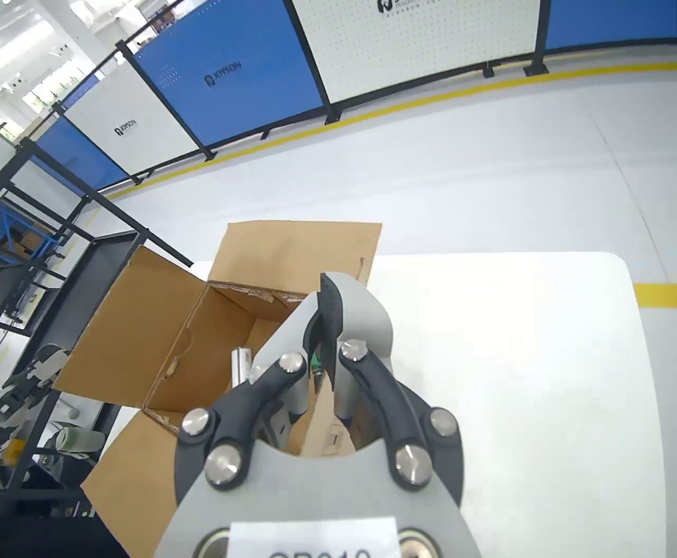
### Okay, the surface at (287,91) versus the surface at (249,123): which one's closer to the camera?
The surface at (287,91) is nearer the lens.

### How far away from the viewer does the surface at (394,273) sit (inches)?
The surface at (394,273) sits about 20.0 inches away.

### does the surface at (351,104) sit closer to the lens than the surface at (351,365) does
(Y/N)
N

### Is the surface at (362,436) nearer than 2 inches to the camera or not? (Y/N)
N

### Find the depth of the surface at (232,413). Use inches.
Estimated at 2.7 inches.

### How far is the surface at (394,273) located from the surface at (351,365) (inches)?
It's about 17.6 inches.

